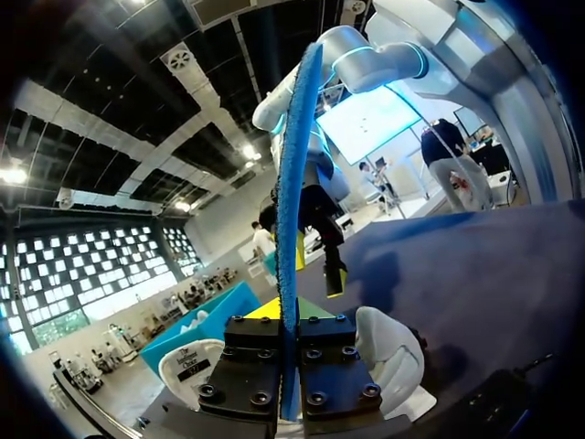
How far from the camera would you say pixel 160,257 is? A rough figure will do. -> 6.9 metres
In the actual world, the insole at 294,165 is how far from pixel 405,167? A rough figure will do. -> 3.8 metres
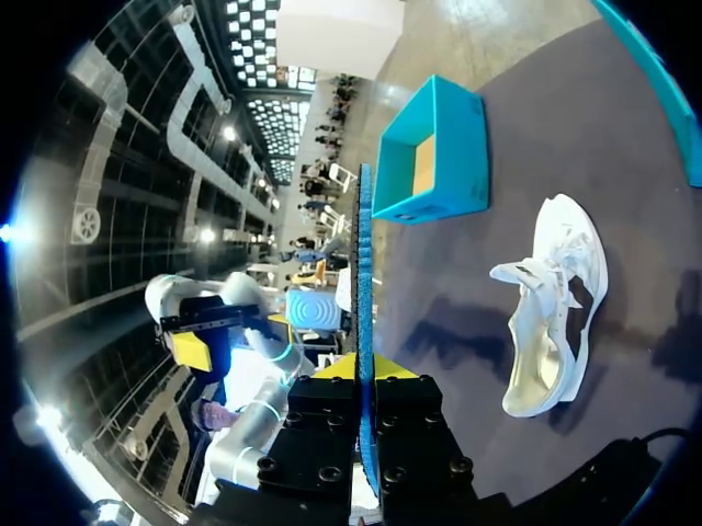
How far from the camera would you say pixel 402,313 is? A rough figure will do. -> 0.8 metres
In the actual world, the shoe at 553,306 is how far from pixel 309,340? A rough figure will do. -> 5.2 metres
